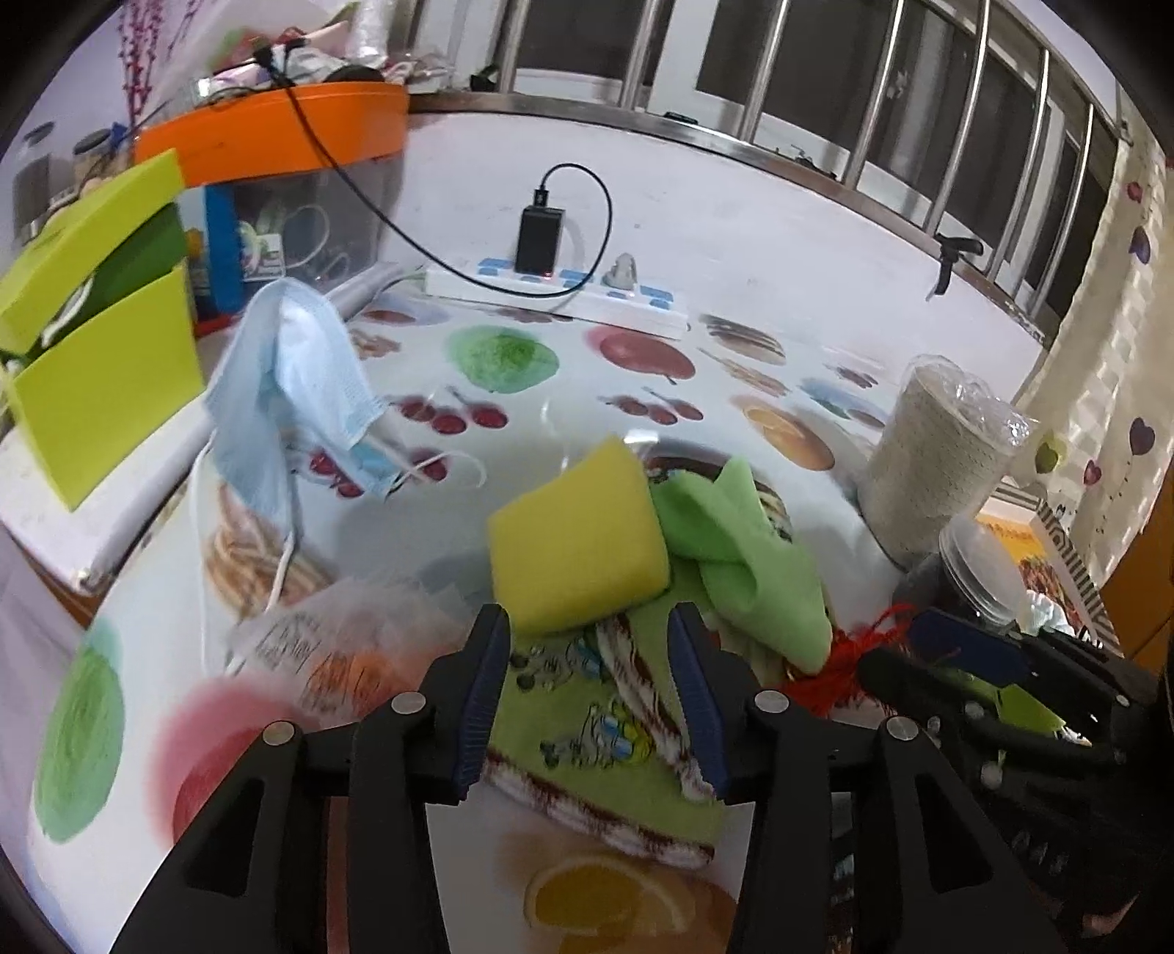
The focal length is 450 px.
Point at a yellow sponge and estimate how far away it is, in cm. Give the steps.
Location: (577, 551)
Edge pixels: (492, 571), (653, 509)
Apparent span = √((653 - 492)² + (571 - 509)²) = 173 px
True span ≈ 5.8 cm
Depth = focal length · true span / apparent span = 450 · 5.8 / 173 = 15.1 cm
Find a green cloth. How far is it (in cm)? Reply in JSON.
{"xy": [760, 581], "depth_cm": 13.2}
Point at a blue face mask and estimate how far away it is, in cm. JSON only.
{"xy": [291, 382], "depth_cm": 16.0}
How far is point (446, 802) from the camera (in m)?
0.063
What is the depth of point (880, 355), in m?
0.511
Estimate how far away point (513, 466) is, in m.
0.231
